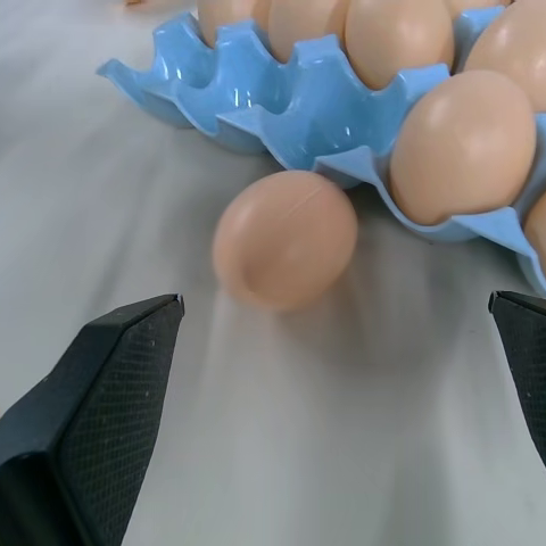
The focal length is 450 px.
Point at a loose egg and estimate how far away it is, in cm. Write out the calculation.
Location: (287, 239)
Edges: (231, 294), (337, 188)
Size in the image = sqrt((337 - 231)^2 + (294 - 188)^2) = 150 px
Actual size: about 4.9 cm
Distance from the camera = focal length * actual size / size in the image = 450 * 4.9 / 150 = 14.7 cm
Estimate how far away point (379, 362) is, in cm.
14.5
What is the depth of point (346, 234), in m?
0.15
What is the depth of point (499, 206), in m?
0.13
